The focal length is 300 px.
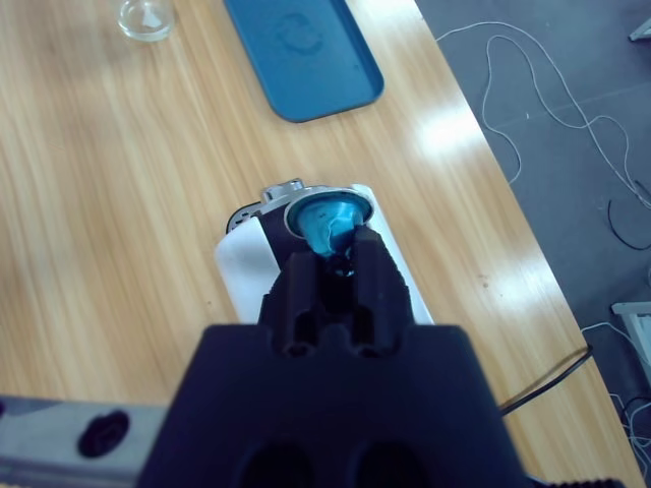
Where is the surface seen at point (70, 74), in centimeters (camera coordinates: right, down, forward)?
(-30.6, -21.3, 34.0)

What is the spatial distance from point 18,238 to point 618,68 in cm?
287.0

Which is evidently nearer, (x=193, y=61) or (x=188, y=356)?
(x=188, y=356)

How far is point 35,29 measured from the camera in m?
0.34

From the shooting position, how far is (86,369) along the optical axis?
0.952 ft

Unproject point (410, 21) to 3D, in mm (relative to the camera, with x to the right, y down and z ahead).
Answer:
(121, -371, 471)

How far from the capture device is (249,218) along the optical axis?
143 mm

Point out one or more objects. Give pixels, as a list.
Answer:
- blue capsule [331, 225]
- clear glass [144, 17]

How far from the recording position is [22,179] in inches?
12.14

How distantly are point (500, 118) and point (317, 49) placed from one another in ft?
4.67

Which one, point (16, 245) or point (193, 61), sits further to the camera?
point (193, 61)

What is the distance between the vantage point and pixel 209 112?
0.37m

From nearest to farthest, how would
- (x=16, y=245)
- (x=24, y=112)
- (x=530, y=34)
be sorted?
(x=16, y=245) → (x=24, y=112) → (x=530, y=34)

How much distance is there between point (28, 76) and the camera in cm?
32.8

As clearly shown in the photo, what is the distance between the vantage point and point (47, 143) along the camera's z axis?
321 mm

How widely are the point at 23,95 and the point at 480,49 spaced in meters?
1.89

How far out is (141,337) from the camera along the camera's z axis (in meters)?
0.31

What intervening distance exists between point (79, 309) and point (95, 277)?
1.36 inches
